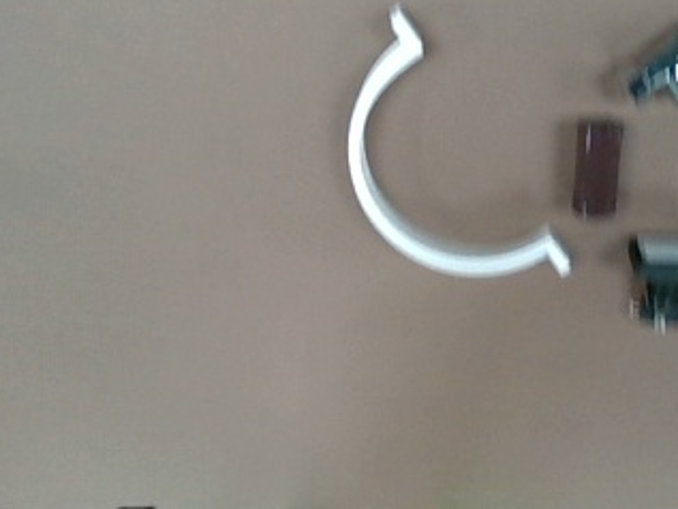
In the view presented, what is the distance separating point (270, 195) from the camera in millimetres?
571

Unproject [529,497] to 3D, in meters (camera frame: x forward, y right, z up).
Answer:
(0.641, 0.150, -0.191)

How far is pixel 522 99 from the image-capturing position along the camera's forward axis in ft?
1.705

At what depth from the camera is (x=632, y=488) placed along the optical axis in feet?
2.053

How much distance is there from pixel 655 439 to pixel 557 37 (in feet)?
1.029

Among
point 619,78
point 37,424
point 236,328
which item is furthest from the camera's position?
point 37,424

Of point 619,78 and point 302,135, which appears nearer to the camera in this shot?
point 619,78

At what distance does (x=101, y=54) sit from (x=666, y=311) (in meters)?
0.409

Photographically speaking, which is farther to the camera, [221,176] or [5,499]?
[5,499]

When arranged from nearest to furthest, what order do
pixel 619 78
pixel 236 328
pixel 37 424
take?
pixel 619 78 < pixel 236 328 < pixel 37 424

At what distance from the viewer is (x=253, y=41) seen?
53.1 cm

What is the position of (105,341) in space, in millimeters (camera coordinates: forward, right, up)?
(635, -167, -63)

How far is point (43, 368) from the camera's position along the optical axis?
651mm

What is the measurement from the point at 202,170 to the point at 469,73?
0.621 feet

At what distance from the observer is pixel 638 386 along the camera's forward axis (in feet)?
1.933

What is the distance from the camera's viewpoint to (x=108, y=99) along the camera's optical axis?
22.06 inches

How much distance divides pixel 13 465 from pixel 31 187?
0.779 ft

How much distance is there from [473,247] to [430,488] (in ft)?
0.683

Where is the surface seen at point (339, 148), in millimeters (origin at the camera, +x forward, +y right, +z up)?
(551, 2, 70)

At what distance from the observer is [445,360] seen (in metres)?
0.602

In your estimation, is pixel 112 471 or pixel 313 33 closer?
pixel 313 33

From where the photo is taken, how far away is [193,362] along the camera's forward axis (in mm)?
632

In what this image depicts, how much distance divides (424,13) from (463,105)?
63 mm
